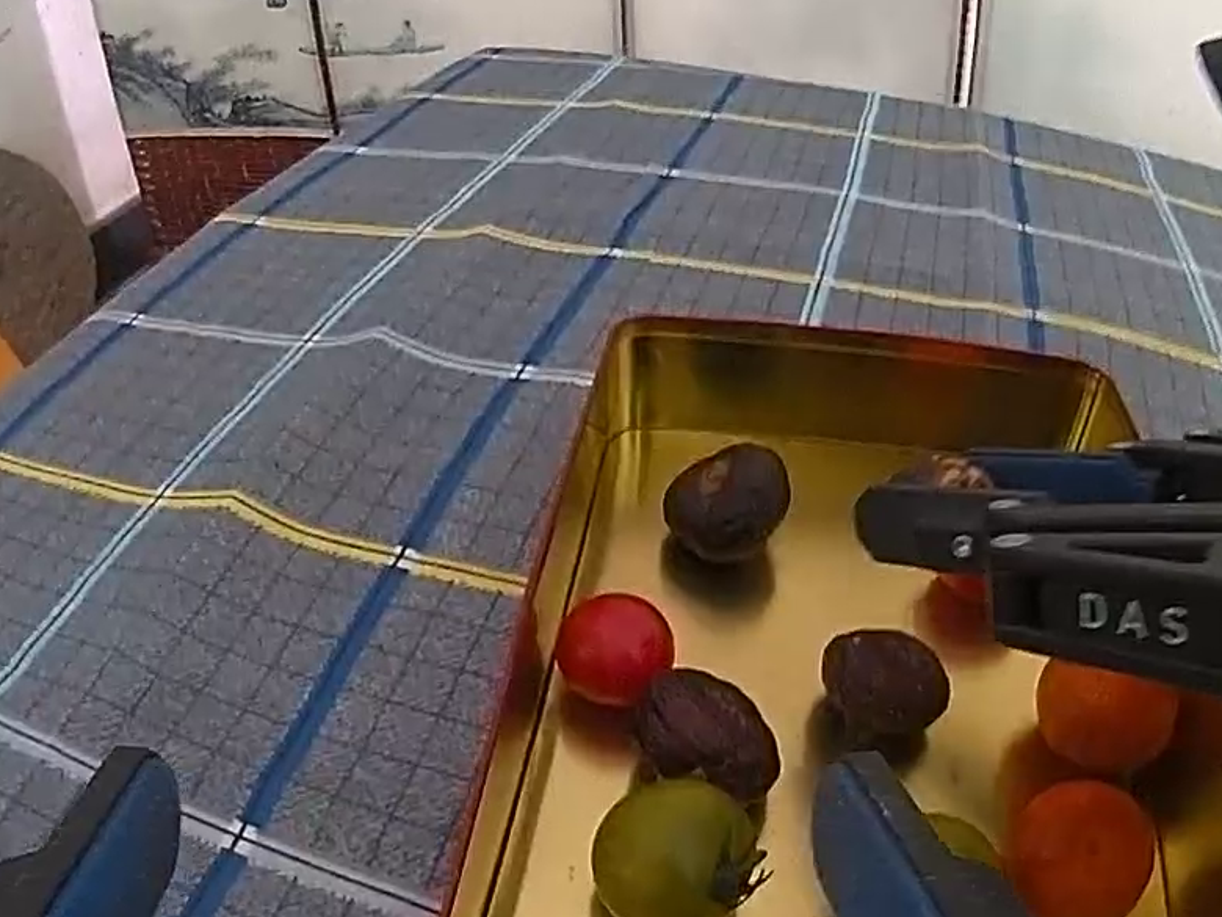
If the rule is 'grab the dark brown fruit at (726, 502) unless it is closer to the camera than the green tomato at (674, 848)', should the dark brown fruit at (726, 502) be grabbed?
yes
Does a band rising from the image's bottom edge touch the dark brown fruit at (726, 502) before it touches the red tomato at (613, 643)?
no
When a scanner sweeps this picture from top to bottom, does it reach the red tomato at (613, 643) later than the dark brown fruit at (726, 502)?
yes
